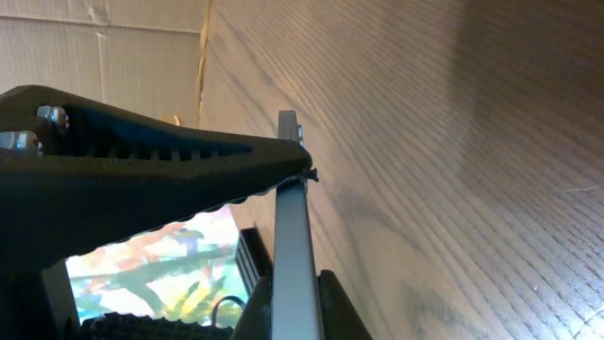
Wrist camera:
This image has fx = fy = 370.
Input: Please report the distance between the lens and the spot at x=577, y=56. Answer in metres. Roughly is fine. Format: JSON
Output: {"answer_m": 0.14}
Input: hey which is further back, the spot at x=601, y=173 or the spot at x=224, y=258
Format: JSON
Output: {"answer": "spot at x=224, y=258"}
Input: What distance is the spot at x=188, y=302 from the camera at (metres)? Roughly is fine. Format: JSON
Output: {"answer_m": 1.11}
